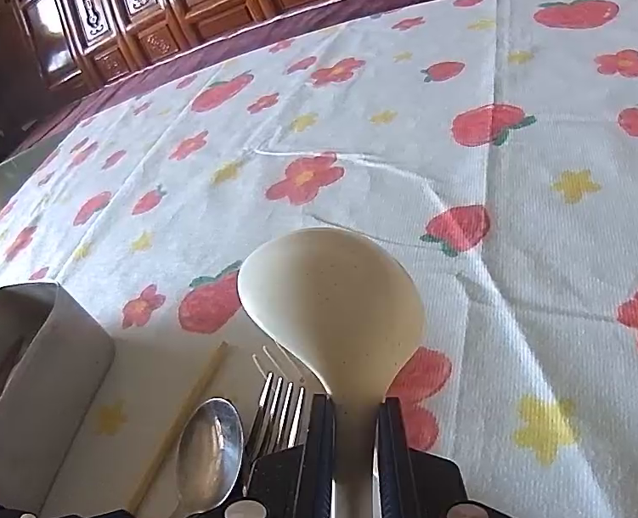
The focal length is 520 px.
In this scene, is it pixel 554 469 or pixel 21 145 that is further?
pixel 21 145

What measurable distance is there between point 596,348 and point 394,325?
0.335ft

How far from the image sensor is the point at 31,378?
0.245 metres

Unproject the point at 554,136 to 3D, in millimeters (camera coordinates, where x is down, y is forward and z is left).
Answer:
(-73, 278, -136)

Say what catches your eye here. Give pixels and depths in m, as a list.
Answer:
- cream plastic ladle [331, 299]: 0.128 m

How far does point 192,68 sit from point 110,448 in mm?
1116

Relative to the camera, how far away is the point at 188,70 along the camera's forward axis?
1193 mm

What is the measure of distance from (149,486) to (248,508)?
0.566 feet

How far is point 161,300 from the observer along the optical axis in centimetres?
32.4

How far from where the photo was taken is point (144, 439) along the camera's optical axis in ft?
0.799

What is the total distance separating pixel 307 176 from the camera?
0.354m

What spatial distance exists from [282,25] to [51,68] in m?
1.059

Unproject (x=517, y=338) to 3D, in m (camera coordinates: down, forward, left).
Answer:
(0.032, 0.198, -0.080)

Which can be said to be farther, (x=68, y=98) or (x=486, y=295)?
(x=68, y=98)

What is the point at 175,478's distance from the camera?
0.715ft

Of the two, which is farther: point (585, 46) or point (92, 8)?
point (92, 8)

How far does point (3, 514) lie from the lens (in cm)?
17.0

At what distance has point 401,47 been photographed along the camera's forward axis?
0.460 meters
